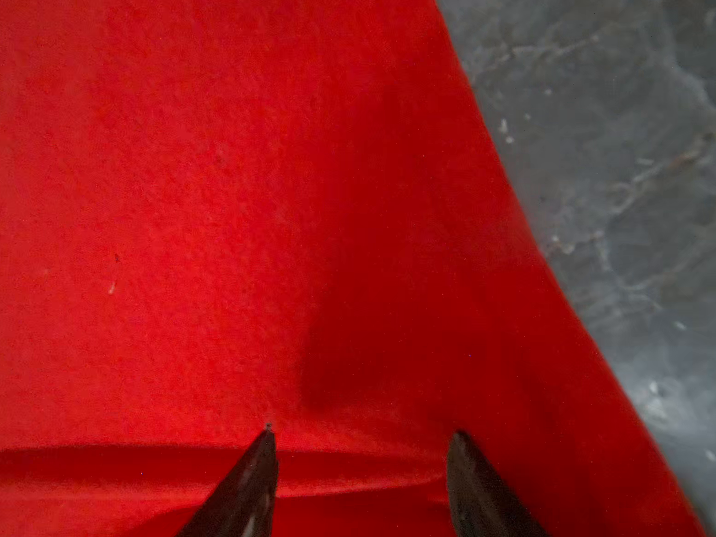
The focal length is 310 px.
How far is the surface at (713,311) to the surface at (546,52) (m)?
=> 0.072 m
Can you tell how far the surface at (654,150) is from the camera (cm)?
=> 7.3 cm
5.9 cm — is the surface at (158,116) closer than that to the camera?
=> No
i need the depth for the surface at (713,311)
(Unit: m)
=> 0.073 m
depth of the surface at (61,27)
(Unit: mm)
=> 109 mm
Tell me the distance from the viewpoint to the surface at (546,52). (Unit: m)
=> 0.077 m
